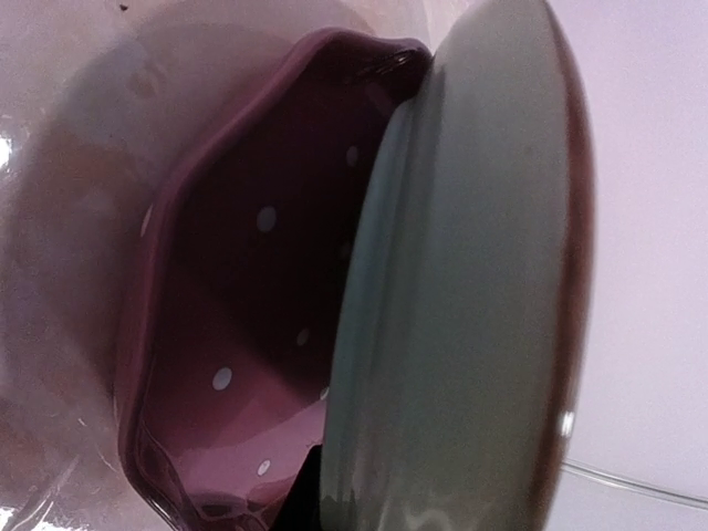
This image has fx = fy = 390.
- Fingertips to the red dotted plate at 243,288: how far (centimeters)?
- 5.4 centimeters
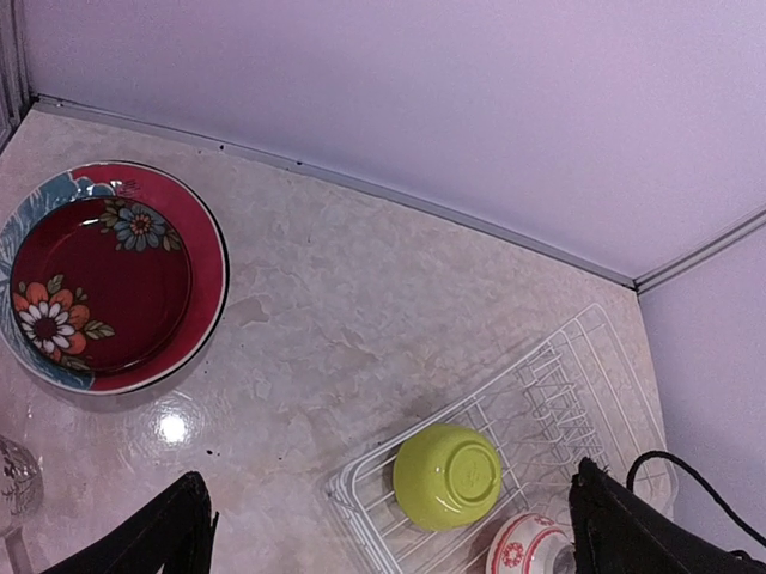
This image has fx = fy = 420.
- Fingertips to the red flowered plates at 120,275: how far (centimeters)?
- 31.0 centimeters
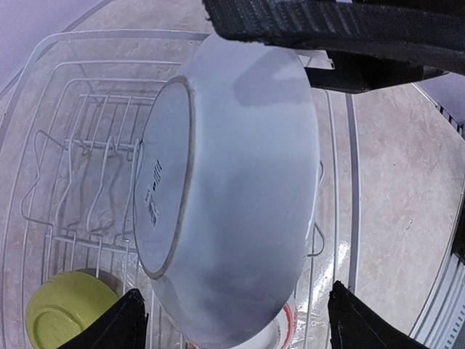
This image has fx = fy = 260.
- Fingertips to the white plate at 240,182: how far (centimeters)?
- 4.9 centimeters
